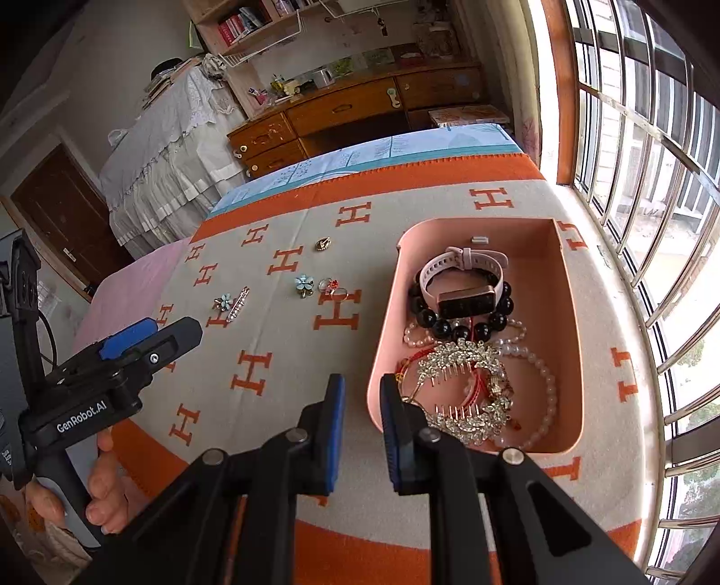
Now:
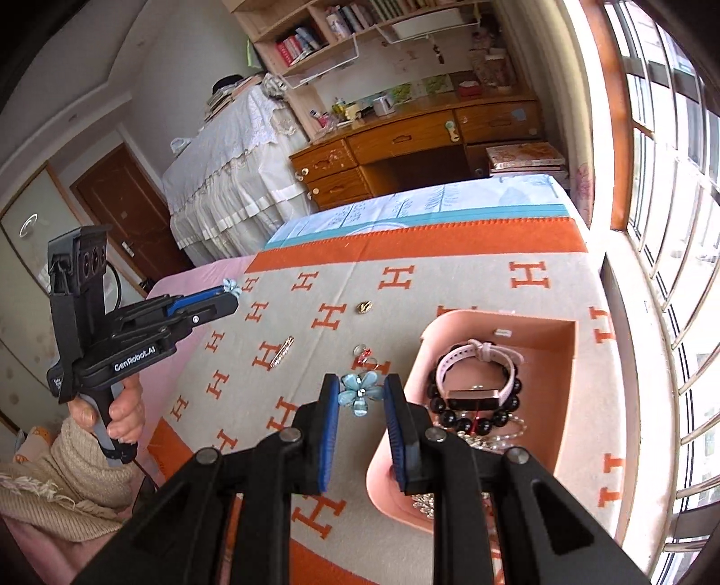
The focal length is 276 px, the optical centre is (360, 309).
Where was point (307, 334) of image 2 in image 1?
[263, 281]
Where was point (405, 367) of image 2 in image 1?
[379, 291]
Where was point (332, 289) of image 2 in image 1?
[286, 236]
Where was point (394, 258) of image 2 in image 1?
[349, 199]
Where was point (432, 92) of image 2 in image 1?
[373, 65]
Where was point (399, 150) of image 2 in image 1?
[340, 119]
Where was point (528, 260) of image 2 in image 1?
[487, 187]
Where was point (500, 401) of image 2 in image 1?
[495, 299]
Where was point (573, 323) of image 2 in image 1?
[551, 221]
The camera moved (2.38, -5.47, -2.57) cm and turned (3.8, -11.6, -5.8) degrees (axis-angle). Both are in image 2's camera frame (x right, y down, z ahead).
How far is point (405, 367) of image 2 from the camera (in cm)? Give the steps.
In image 1: (379, 291)
Lens distortion: small
Without the rotation = (379, 291) rotated by (-3.8, 11.6, 5.8) degrees = (437, 314)
Shift in y = 314 - 367 = -53 px
Pixels from centre = 314 - 309 = 5 px
Depth = (focal length * move down - pixels from centre * move ahead) / shift = (276 * (-5.47) - 5 * (-2.57)) / (-53) = (-1509.72 - (-12.85)) / (-53) = -1496.87 / (-53) = 28.2 cm
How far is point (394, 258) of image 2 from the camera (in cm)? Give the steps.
In image 1: (349, 199)
Lens distortion: too large to triangulate
Depth ~ 39.9 cm
